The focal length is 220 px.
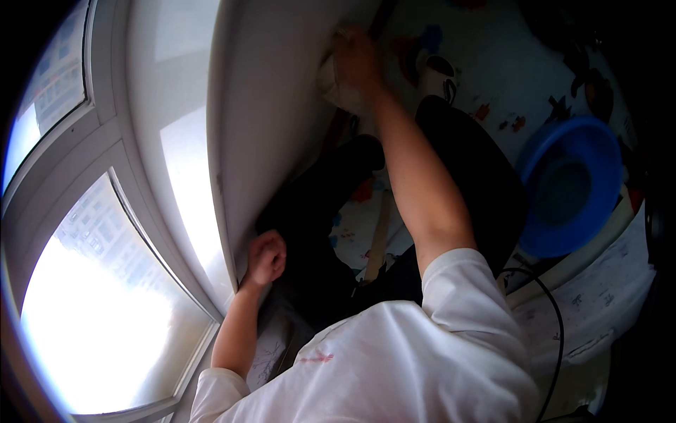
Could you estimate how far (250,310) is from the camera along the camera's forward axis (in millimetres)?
341

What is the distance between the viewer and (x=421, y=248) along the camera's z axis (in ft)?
0.83

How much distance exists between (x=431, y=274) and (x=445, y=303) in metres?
0.04

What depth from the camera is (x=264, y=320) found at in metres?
1.12

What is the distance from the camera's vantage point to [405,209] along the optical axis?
0.903ft

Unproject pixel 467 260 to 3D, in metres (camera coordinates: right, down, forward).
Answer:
(0.137, 0.046, 0.187)

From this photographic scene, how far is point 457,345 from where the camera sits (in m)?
0.13

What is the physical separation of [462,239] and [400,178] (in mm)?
109

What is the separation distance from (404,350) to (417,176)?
19.3 centimetres

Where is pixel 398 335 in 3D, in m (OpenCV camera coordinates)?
(0.064, 0.120, 0.184)

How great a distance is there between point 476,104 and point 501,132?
0.13 meters

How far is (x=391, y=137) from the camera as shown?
0.26 meters

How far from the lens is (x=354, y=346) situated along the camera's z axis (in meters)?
0.20

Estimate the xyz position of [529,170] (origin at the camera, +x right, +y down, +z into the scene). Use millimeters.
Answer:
(523, -120, 390)

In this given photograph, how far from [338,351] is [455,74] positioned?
70.4 centimetres

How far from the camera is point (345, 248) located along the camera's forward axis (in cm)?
112.0

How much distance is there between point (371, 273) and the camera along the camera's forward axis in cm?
57.9
